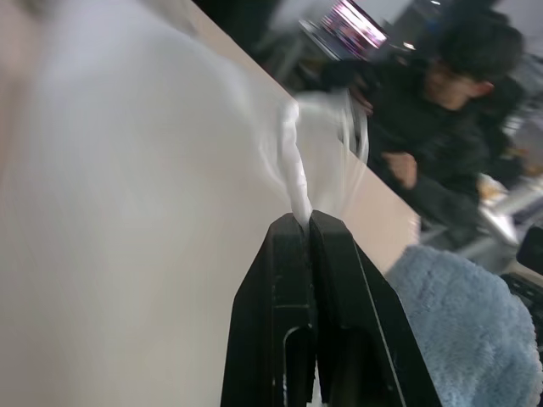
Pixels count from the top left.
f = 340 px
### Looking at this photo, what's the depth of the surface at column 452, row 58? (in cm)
87.5

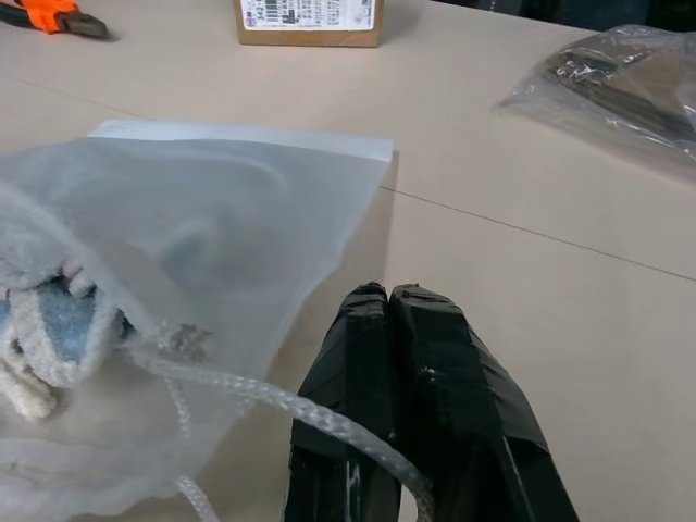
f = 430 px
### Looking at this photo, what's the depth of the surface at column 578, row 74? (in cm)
33.5

